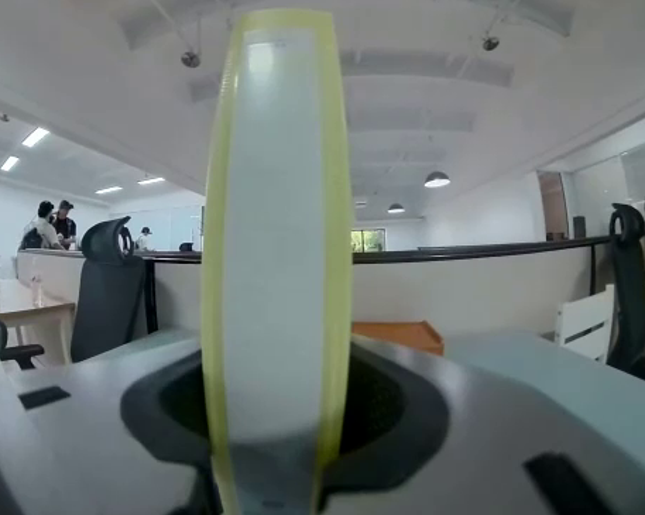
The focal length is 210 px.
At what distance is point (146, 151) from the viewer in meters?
2.160

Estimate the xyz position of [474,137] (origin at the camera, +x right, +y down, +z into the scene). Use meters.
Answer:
(3.329, -2.392, 3.704)

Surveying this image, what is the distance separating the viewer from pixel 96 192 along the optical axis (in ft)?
13.416

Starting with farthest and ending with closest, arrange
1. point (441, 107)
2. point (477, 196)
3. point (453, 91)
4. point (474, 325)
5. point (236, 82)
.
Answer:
point (477, 196) > point (441, 107) > point (453, 91) > point (474, 325) > point (236, 82)

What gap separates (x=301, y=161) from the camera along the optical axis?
62mm

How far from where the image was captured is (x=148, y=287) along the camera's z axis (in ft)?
2.002

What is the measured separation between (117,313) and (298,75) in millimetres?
765

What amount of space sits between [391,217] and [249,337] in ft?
23.000

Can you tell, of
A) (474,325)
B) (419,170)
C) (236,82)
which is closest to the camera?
(236,82)

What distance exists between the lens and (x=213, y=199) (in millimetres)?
59

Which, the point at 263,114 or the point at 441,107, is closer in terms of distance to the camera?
the point at 263,114

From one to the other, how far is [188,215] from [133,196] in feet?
7.297

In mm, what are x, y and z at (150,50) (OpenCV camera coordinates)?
(-2027, -2521, 1335)

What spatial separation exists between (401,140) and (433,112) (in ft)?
3.150

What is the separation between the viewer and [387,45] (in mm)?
2029

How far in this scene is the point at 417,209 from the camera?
6.411m

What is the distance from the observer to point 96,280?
0.536 m

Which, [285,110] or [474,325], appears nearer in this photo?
[285,110]

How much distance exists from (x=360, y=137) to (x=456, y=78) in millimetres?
2157

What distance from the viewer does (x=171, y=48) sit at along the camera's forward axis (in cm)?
144.6

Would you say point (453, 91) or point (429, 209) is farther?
point (429, 209)

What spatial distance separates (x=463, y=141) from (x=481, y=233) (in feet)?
6.601

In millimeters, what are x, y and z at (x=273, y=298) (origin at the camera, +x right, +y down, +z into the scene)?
(-14, 12, 61)
